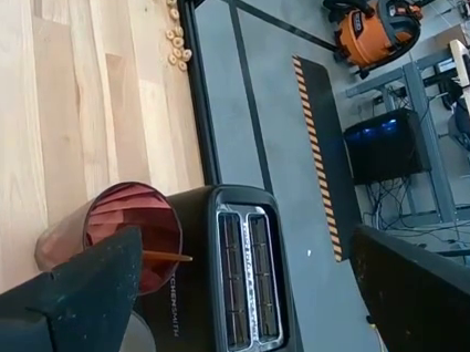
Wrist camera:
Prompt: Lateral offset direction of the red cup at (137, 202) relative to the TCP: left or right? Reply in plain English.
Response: Going by the photo, left.

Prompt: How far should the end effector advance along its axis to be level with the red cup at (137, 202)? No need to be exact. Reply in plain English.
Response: 0.19 m forward.

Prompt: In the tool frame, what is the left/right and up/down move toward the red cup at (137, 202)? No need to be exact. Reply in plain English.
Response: It's 0.07 m left and 0.07 m down in the gripper's frame.

